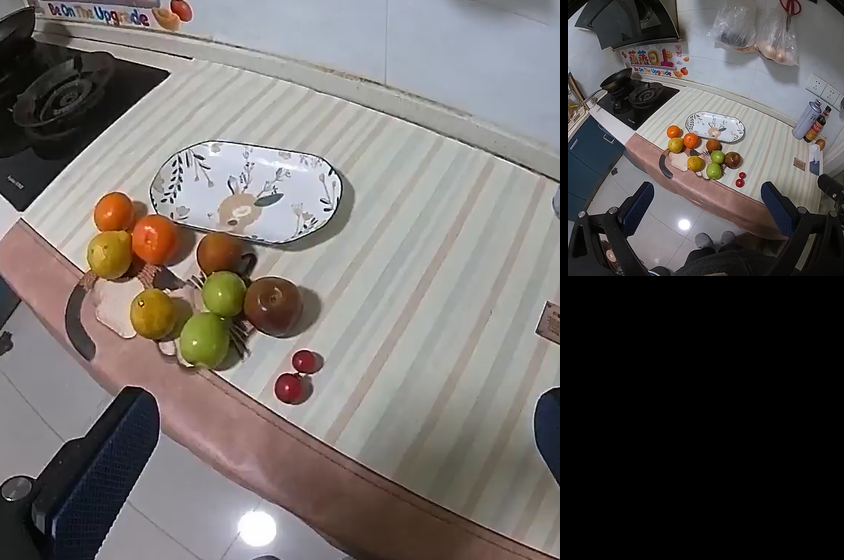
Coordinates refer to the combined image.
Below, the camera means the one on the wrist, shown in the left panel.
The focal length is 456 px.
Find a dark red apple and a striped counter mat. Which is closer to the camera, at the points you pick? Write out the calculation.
Dark red apple: at (273, 306), depth ≈ 48.0 cm
Striped counter mat: at (423, 232), depth ≈ 58.9 cm
Compare the depths: 48.0 < 58.9
Closer to the camera: dark red apple
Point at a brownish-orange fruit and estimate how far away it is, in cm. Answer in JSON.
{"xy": [219, 251], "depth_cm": 52.3}
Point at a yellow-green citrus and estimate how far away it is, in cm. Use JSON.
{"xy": [109, 254], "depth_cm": 52.4}
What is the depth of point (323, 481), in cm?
42.7
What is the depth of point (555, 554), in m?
0.367
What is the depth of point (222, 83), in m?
0.784
